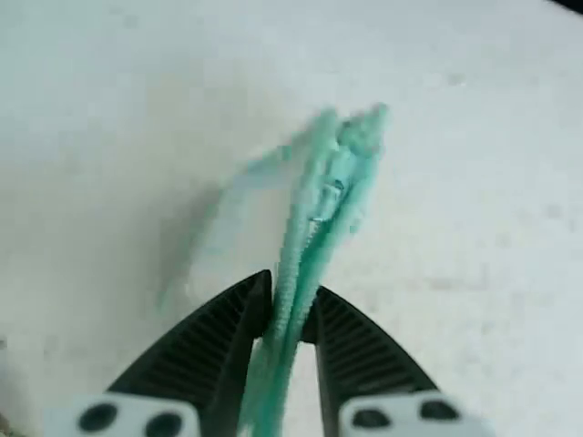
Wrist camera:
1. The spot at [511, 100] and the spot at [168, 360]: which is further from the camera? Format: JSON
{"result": "spot at [511, 100]"}
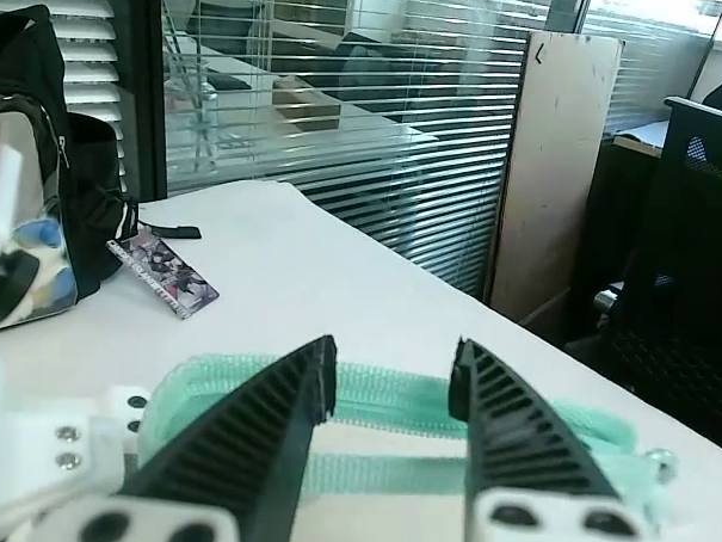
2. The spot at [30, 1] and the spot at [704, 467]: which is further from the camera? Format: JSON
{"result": "spot at [30, 1]"}
